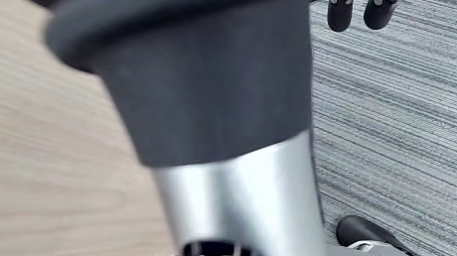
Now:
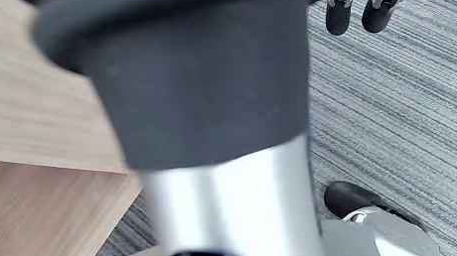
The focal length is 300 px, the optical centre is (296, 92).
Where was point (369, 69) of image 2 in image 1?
[360, 98]
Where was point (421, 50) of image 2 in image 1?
[409, 73]
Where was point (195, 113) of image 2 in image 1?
moved
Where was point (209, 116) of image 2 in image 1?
moved
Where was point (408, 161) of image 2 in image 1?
[413, 187]
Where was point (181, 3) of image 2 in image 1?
on the gripper
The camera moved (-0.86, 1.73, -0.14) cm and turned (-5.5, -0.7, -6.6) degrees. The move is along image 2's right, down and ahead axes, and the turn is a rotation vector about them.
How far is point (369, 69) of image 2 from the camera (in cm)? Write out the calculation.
Match in image 1: (360, 98)
Lens distortion: small
Without the rotation = (360, 98) rotated by (5.5, 0.7, 6.6) degrees = (364, 77)
Disparity in y = 77 - 69 = 8 px, too small to triangulate
Depth by eye ≈ 67.1 cm
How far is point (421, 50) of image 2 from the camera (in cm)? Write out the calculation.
Match in image 1: (409, 73)
Lens distortion: small
Without the rotation = (409, 73) rotated by (5.5, 0.7, 6.6) degrees = (417, 57)
Disparity in y = 57 - 50 = 7 px, too small to triangulate
Depth by eye ≈ 67.4 cm
